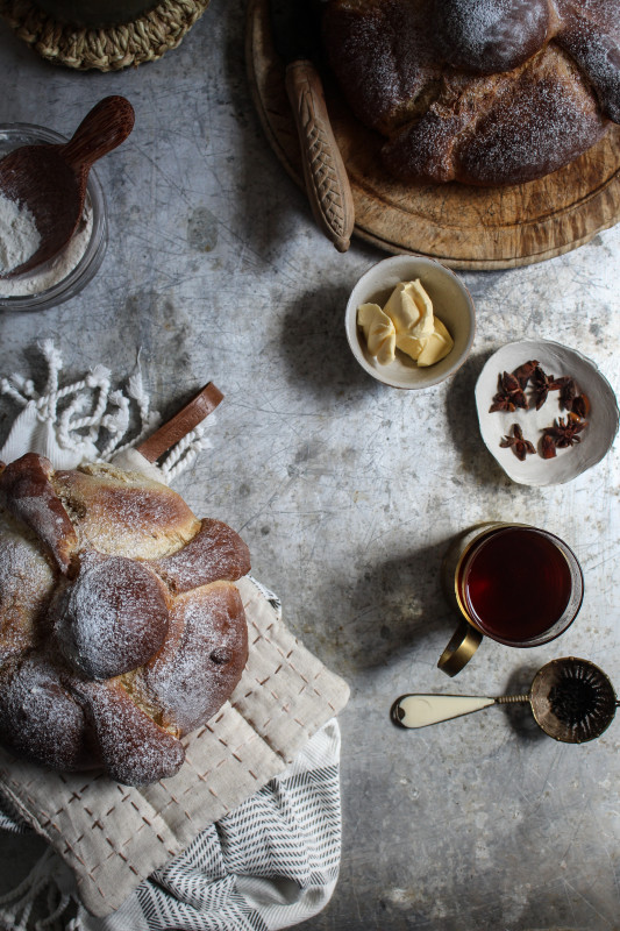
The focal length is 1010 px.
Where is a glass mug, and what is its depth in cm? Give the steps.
Pixel: (508, 589)
Edge pixels: (437, 663), (568, 547)
Size in pixels = √((568 − 437)² + (663 − 547)²) = 175 px
Actual size ≈ 11.2 cm
Depth = focal length × actual size / size in pixels = 1010 × 11.2 / 175 = 64.6 cm
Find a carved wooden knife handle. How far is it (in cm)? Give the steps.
Pixel: (321, 155)
Edge pixels: (298, 62), (344, 250)
Size in pixels = √((344 − 298)² + (250 − 62)²) = 194 px
Actual size ≈ 12.1 cm
Depth = focal length × actual size / size in pixels = 1010 × 12.1 / 194 = 63.0 cm
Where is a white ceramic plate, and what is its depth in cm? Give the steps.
Pixel: (547, 413)
Edge pixels: (508, 343), (579, 474)
Size in pixels = √((579 − 508)² + (474 − 343)²) = 149 px
Actual size ≈ 10.0 cm
Depth = focal length × actual size / size in pixels = 1010 × 10.0 / 149 = 67.8 cm
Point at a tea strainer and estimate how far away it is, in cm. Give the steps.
Pixel: (549, 701)
Edge pixels: (391, 710), (614, 698)
Size in pixels = √((614 − 391)² + (710 − 698)²) = 223 px
Actual size ≈ 15.2 cm
Depth = focal length × actual size / size in pixels = 1010 × 15.2 / 223 = 68.8 cm
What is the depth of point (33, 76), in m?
0.69
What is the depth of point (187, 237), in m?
0.69
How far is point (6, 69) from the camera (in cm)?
68.6
